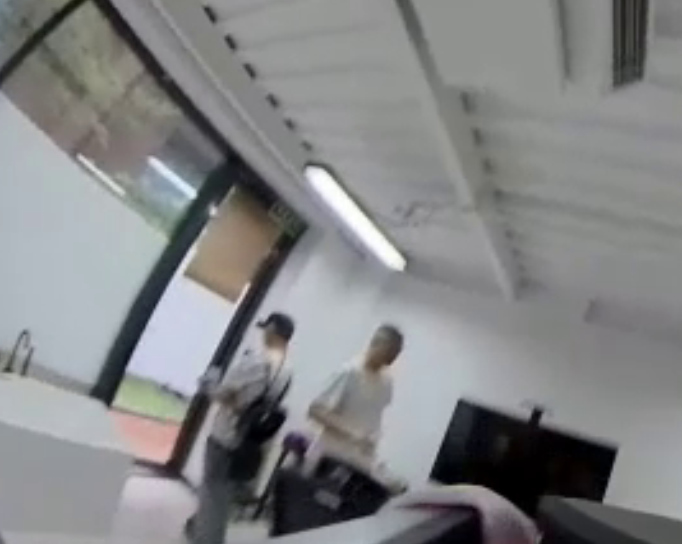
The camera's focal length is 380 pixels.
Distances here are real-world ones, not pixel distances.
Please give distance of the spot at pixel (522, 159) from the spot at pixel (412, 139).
0.73 m.
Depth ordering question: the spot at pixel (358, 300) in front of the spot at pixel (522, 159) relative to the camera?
No.
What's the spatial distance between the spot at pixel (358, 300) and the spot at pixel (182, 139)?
2.23 m.
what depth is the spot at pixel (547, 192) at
2.04 m.
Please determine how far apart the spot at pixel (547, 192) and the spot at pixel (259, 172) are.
2.53 m.
